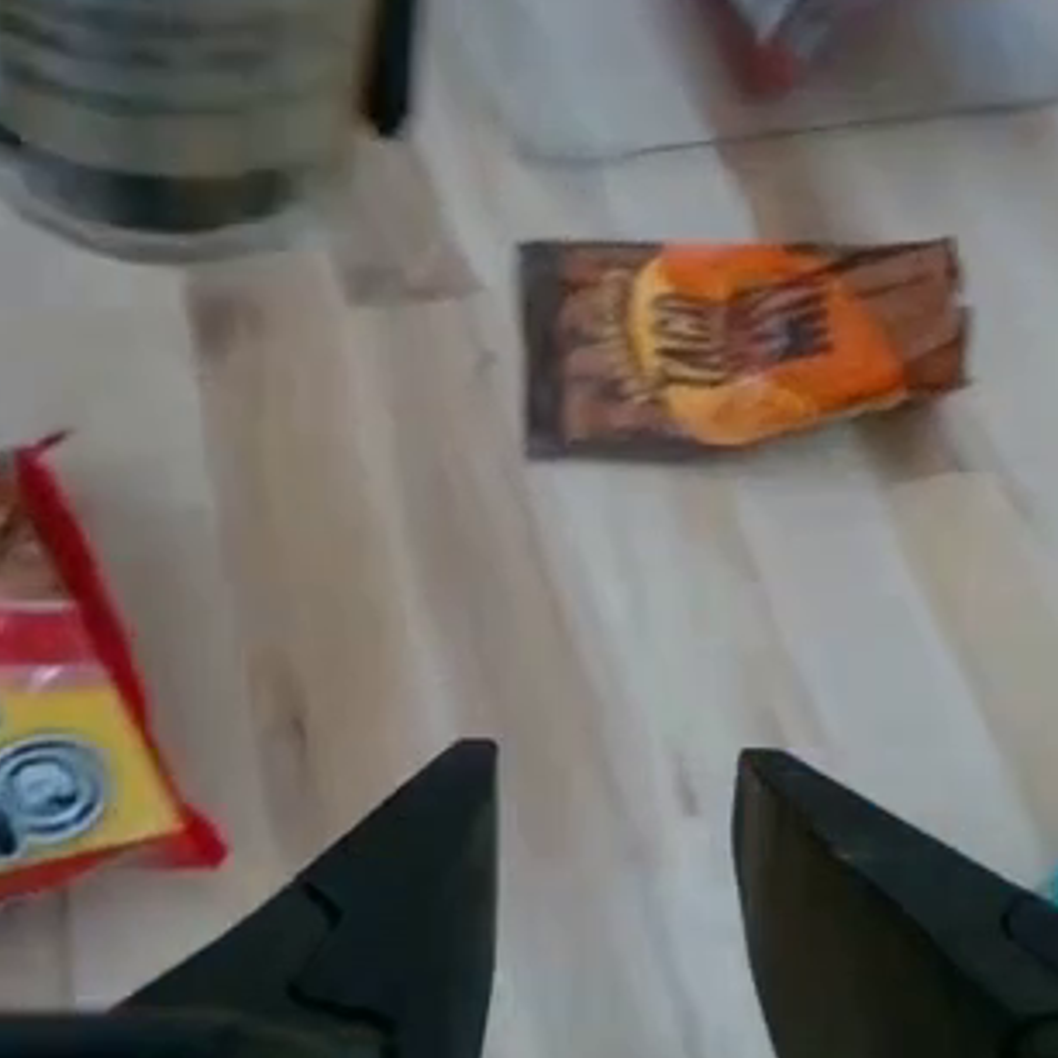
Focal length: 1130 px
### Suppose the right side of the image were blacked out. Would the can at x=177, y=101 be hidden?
no

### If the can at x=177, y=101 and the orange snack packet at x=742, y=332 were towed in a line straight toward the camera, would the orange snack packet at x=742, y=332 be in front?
no

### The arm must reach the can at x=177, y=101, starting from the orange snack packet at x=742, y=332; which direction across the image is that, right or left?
left

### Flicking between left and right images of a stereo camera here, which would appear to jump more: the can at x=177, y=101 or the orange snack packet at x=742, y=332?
the can

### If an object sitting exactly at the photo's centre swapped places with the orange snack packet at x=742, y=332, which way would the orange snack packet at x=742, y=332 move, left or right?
left

